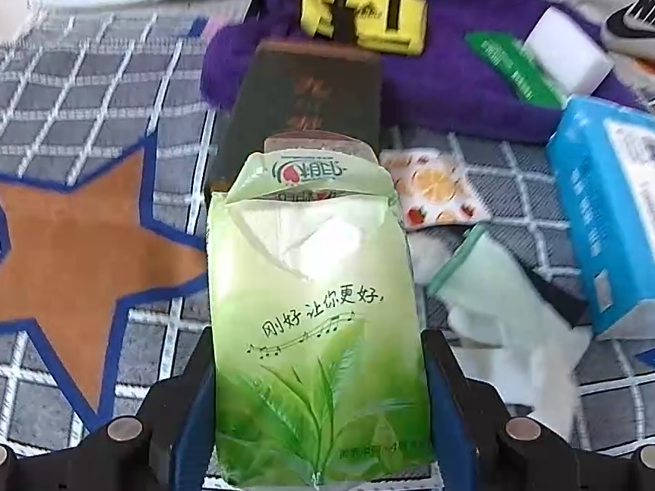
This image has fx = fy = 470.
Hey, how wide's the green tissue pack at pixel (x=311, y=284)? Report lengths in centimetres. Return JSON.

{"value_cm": 4.9}

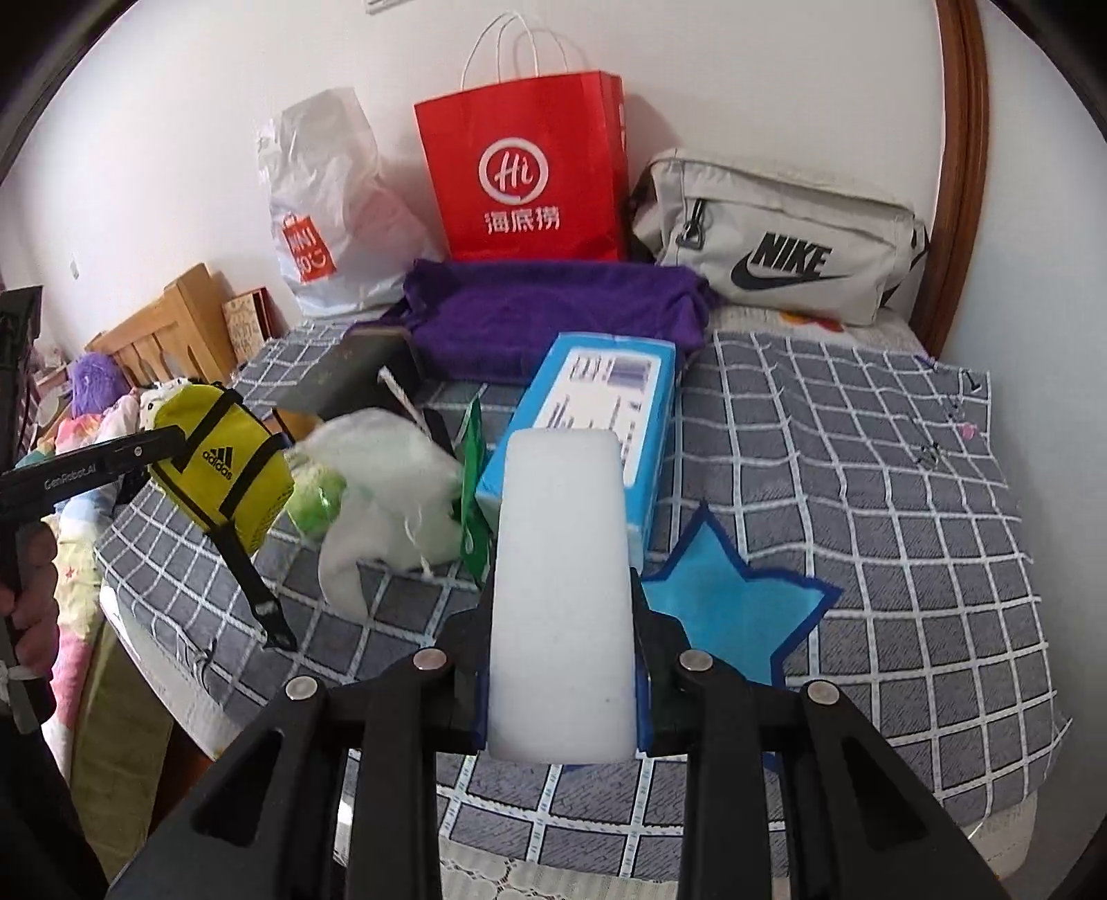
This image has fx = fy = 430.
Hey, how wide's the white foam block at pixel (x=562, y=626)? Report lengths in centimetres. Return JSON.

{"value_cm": 3.0}

